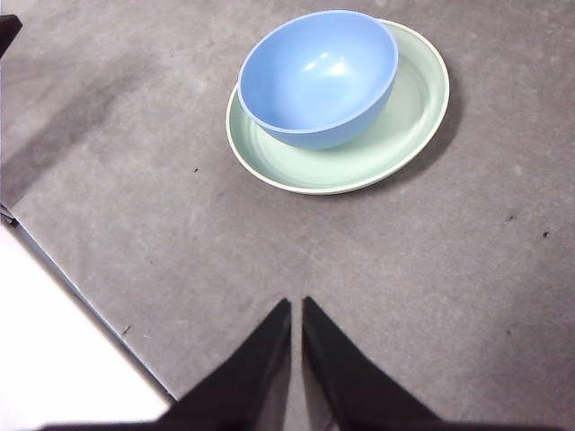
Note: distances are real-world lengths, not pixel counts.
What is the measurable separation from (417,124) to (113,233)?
0.298 meters

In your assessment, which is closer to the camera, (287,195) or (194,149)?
(287,195)

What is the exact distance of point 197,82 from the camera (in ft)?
1.505

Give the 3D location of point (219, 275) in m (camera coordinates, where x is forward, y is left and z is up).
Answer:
(0.340, 0.063, -0.051)

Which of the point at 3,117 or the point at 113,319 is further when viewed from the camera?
the point at 3,117

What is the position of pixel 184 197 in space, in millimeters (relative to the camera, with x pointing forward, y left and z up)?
(388, 105, 17)

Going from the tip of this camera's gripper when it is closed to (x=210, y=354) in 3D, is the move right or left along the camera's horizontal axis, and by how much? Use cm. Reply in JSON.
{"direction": "left", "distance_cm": 6.5}

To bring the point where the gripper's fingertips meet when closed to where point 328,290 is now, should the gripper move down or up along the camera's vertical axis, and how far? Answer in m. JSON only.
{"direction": "down", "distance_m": 0.029}

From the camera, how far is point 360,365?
0.083m

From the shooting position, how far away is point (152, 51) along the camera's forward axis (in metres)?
0.506

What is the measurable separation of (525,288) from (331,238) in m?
0.141

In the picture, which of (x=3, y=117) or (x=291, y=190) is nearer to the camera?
(x=291, y=190)

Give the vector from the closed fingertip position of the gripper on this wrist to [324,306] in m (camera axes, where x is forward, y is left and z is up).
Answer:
(0.182, -0.022, -0.040)

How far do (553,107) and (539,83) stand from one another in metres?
0.028

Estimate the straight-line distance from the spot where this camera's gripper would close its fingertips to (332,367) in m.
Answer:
0.042

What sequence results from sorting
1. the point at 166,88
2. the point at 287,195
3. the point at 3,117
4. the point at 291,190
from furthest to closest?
1. the point at 3,117
2. the point at 166,88
3. the point at 287,195
4. the point at 291,190

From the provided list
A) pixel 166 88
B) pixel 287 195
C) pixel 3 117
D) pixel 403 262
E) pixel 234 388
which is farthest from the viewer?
pixel 3 117

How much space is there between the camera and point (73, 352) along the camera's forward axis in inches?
13.46

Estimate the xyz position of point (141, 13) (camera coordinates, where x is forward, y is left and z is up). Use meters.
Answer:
(0.551, 0.207, 0.271)

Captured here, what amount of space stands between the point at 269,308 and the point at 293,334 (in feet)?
0.096

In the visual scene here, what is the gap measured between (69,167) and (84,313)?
0.177 meters

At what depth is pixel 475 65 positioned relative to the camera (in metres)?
0.374

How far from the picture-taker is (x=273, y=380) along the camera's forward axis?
8.4 cm

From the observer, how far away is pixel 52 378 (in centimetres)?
33.6

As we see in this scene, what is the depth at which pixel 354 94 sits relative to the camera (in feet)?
1.248

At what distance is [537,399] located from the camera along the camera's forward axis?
248mm

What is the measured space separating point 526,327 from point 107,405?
309 millimetres
